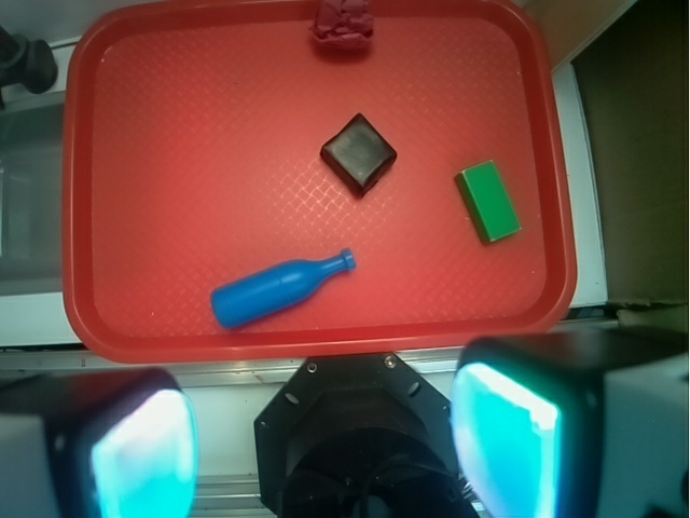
<question>Which one's further back, the point at (491, 86) or the point at (300, 400)?</question>
<answer>point at (491, 86)</answer>
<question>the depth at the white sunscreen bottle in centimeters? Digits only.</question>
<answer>Not in the image</answer>
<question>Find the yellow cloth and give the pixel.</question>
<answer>Not in view</answer>
<question>Estimate, in the real 3D scene, the distance from the blue toy bottle at (278, 290) to the point at (150, 247). (in centimeters) Digits only.</question>
<answer>12.3</answer>
